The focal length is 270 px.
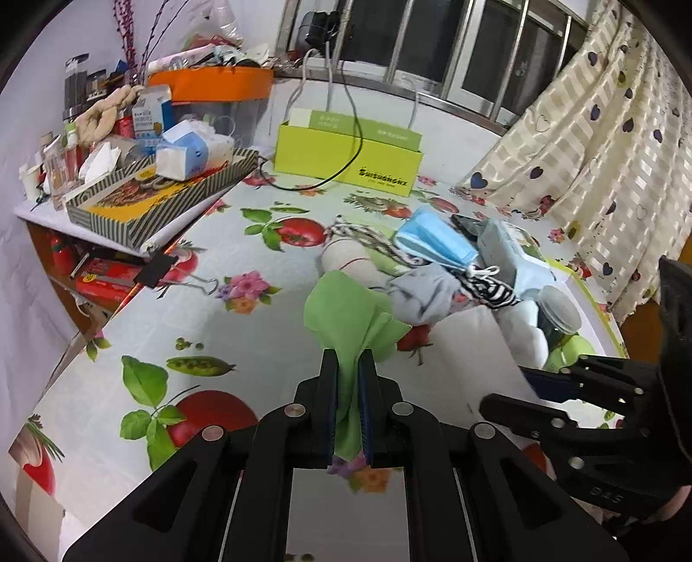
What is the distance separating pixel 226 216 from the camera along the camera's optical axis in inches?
12.60

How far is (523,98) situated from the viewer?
485mm

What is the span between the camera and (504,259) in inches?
12.06

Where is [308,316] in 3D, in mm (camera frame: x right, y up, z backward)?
(-17, -12, -125)

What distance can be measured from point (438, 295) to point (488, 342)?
0.219ft

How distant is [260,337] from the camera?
20.5 centimetres

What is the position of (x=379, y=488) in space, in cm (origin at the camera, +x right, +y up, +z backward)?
(2.3, -12.8, -13.6)

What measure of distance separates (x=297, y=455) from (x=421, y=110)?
0.69 m

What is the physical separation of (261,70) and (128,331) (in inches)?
21.83

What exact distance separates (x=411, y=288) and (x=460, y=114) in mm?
576

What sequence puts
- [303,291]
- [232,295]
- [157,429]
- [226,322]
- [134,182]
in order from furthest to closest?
[134,182] > [303,291] > [232,295] > [226,322] > [157,429]

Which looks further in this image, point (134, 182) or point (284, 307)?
point (134, 182)

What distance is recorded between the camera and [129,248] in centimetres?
24.4

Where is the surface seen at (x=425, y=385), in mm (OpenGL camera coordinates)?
(67, -78, -201)

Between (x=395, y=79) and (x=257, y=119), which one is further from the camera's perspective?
(x=257, y=119)

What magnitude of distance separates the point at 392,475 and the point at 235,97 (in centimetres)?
61.8

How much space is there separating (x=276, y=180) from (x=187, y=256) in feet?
0.80

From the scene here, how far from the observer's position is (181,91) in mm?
360

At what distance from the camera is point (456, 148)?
56.6 cm

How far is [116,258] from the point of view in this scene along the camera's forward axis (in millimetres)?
257

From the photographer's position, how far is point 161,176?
36.5cm

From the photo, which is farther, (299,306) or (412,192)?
(412,192)

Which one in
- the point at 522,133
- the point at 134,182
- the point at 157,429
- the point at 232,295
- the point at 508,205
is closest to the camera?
the point at 157,429
